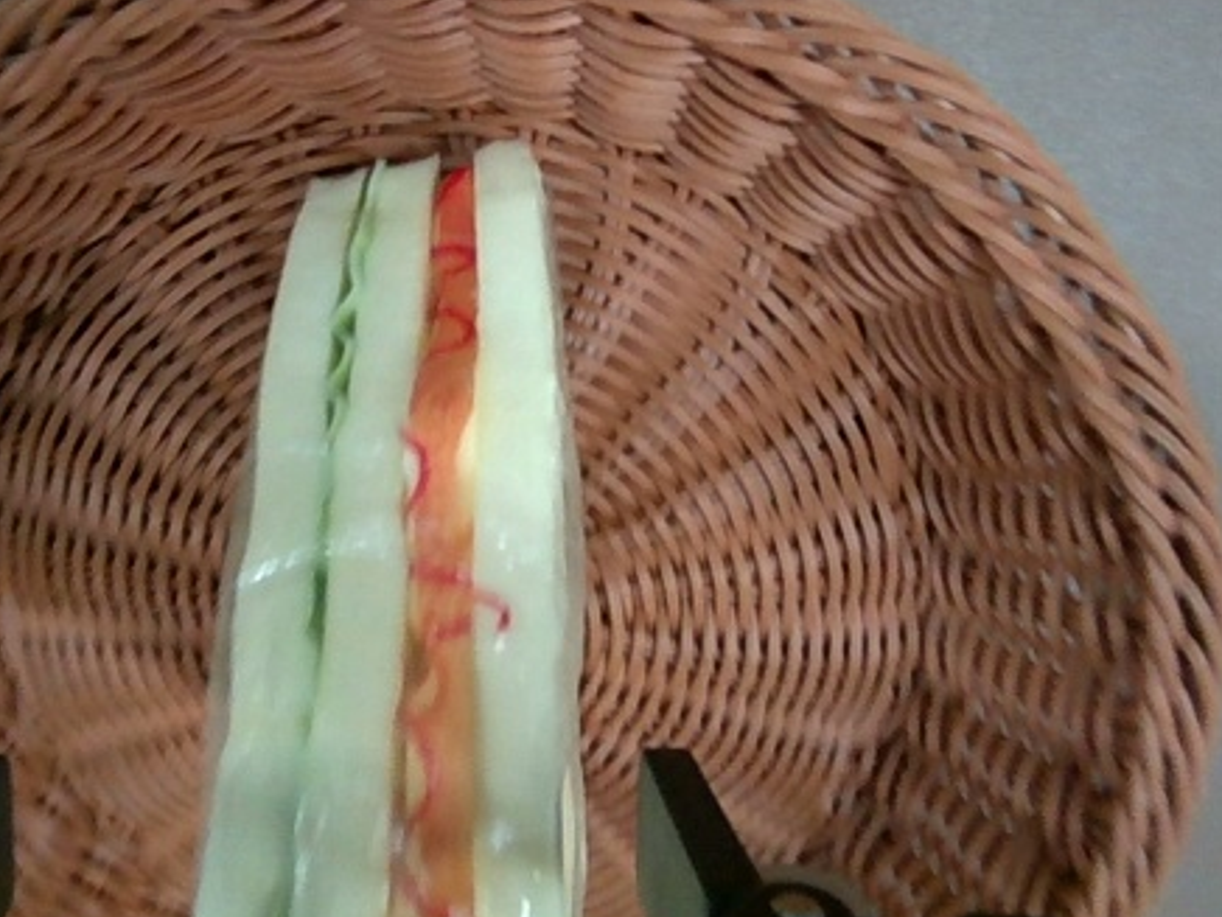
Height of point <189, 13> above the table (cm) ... 4
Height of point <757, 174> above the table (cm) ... 2
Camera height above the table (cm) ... 22
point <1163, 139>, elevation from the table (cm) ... 0
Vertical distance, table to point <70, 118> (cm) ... 3
